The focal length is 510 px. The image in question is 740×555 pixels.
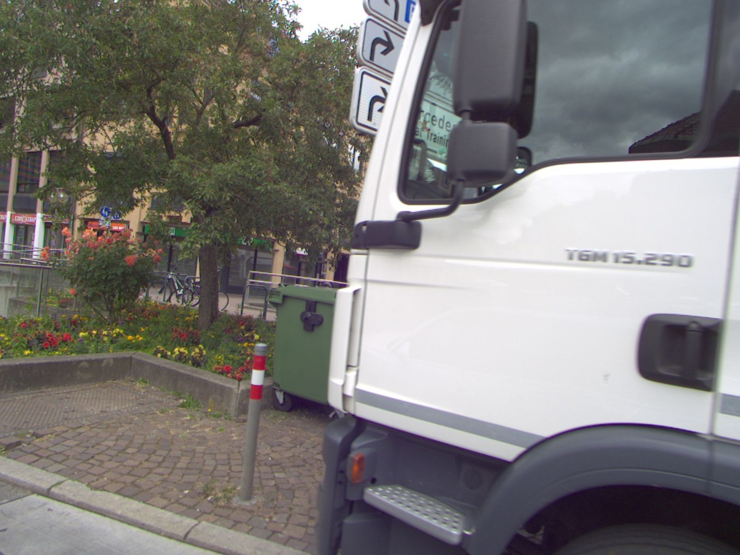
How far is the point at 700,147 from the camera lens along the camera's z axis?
1.38 m

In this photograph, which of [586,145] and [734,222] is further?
[586,145]

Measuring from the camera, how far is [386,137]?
1904 mm

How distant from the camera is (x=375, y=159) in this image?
195cm

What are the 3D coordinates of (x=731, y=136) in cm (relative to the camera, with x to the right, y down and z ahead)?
(95, -36, 137)

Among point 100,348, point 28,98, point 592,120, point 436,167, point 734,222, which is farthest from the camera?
point 100,348

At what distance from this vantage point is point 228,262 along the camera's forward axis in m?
11.8

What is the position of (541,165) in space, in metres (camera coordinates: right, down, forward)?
(0.49, -0.31, 1.48)

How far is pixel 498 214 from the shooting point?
1577 millimetres

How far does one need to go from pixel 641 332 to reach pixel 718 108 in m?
0.61

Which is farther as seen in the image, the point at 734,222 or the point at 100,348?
the point at 100,348

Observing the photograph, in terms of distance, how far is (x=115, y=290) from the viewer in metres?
7.85

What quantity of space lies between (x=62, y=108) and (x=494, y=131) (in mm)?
5644

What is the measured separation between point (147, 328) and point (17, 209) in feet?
91.4

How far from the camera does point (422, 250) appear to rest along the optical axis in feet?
5.42

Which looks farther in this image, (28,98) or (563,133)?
(28,98)

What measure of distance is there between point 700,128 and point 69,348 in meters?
6.57

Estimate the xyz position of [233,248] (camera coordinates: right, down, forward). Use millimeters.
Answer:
(-3341, -690, 12371)

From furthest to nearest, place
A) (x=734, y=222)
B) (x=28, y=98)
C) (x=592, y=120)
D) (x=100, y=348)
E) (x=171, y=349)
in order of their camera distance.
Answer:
(x=171, y=349) > (x=100, y=348) > (x=28, y=98) > (x=592, y=120) > (x=734, y=222)

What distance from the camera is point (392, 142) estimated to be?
6.22 ft

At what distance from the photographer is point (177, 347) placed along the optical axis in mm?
6446

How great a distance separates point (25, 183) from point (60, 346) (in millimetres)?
29362

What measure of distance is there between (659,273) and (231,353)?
6.13 metres
